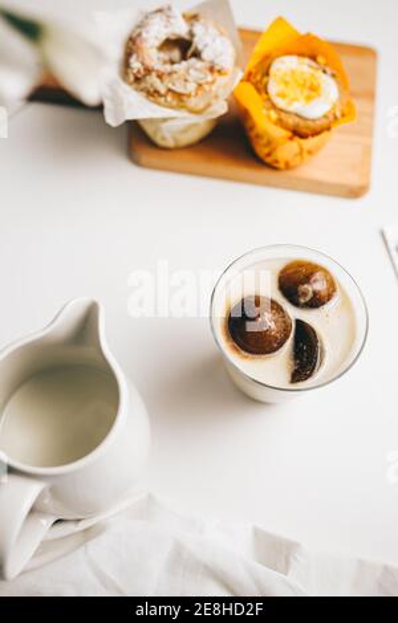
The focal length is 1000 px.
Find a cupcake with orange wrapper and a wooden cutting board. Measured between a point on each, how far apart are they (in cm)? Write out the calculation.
Cupcake with orange wrapper: pixel (292, 96), depth ≈ 65.0 cm
Wooden cutting board: pixel (247, 167), depth ≈ 67.7 cm
Gap in the image plane ≈ 5.1 cm
Depth gap = 67.7 - 65.0 = 2.7 cm
Distance = sqrt(gap in the image plane^2 + depth gap^2) = sqrt(5.1^2 + 2.7^2) = 5.8 cm
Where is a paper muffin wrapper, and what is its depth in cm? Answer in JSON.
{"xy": [260, 119], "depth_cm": 64.5}
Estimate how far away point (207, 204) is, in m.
0.679
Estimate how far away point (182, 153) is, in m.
0.677
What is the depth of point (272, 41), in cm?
66.2
